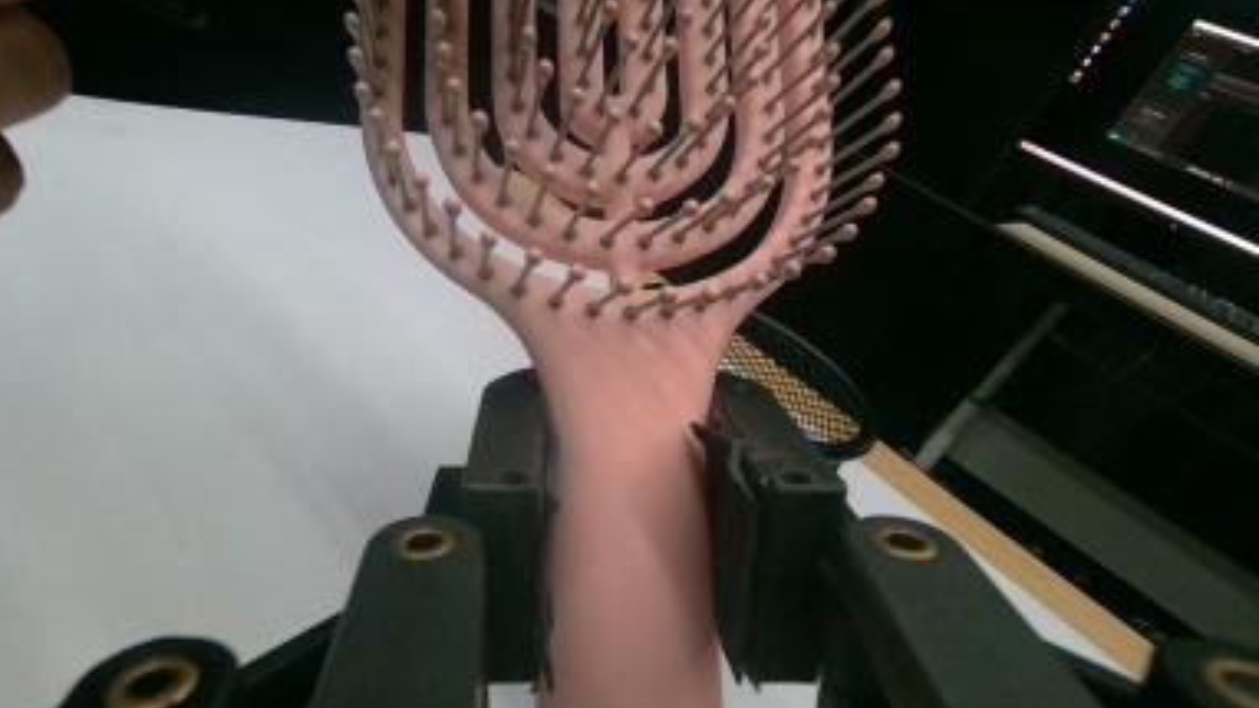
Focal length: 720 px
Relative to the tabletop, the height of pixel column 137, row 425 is 0.0 inches.
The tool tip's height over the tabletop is 5.1 inches.
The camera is 7.3 inches above the tabletop.
